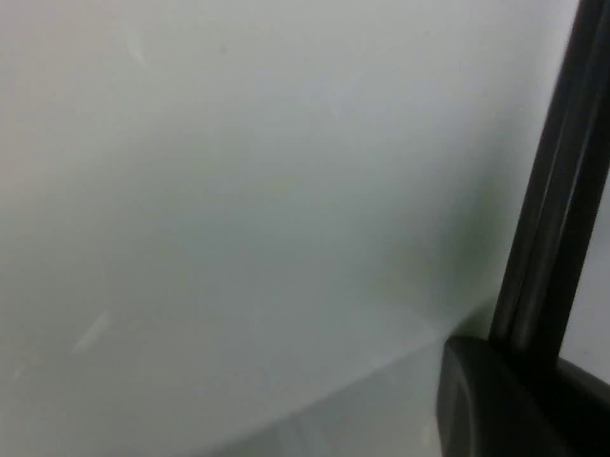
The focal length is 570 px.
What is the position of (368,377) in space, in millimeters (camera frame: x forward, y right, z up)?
(111, 12, -29)

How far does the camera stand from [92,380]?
3.92 inches

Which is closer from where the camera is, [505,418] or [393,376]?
[505,418]

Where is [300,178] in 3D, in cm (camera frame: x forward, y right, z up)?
(9.7, -0.1, 0.8)

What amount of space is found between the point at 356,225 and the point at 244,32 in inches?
1.46

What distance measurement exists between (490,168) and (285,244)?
0.127 feet

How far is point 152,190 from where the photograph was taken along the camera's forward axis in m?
0.09

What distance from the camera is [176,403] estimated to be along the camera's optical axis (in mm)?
105

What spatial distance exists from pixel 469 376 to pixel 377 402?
21 mm

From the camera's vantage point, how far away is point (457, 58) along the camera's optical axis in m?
0.10

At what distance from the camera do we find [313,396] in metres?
0.11

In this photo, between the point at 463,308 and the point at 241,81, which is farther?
the point at 463,308

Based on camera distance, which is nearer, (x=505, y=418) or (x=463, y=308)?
(x=505, y=418)

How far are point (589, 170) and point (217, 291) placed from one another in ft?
0.23

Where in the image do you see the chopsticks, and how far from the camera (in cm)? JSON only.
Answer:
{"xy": [563, 190], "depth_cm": 10.5}

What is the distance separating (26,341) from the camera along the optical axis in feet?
0.31

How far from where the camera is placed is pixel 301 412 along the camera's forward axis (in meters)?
0.11

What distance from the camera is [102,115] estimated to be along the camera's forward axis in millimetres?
87
